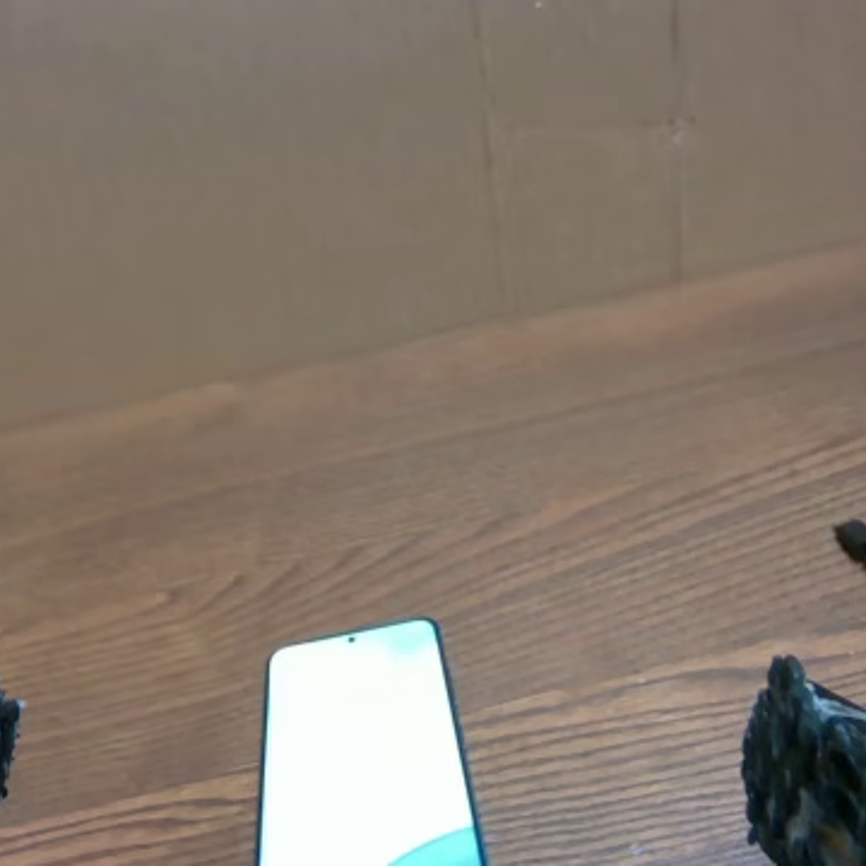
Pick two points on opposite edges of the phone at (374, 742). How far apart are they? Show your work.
Actual span ≈ 7.5 cm
Edge pixels: (263, 742), (460, 742)
Span in pixels = 460 - 263 = 197 px
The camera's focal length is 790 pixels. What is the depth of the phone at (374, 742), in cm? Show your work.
Distance from the camera = focal length * actual span / span in pixels = 790 * 7.5 / 197 = 30.1 cm
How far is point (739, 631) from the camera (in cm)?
31.4
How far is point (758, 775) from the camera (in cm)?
9.8
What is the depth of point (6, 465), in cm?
56.3
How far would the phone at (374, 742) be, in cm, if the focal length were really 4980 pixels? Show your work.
Distance from the camera = focal length * actual span / span in pixels = 4980 * 7.5 / 197 = 189.6 cm
